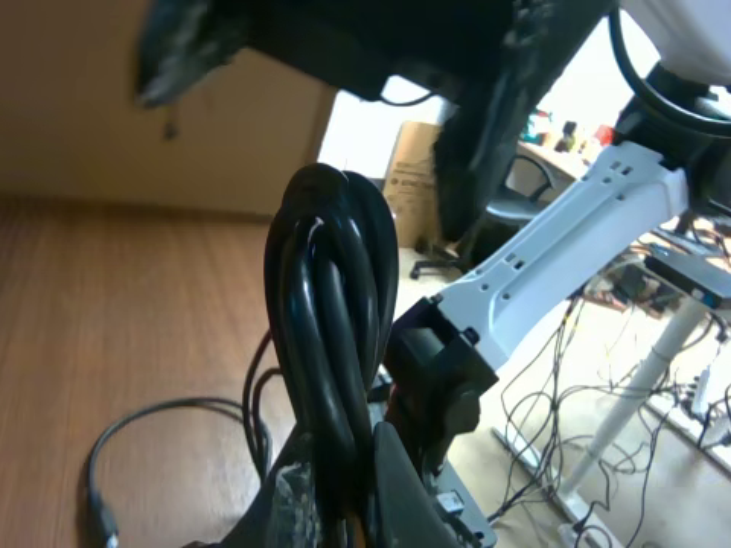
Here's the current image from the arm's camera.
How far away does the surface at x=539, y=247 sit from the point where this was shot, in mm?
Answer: 378 millimetres or so.
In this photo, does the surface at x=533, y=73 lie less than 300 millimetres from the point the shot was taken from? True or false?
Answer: true
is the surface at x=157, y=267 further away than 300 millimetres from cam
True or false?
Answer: true
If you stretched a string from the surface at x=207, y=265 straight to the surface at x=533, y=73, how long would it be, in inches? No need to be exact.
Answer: My estimate is 25 inches.
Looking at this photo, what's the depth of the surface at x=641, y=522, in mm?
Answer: It's 1555 millimetres away.
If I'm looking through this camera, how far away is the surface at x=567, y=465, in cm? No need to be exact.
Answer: The camera is 168 centimetres from the surface at x=567, y=465.
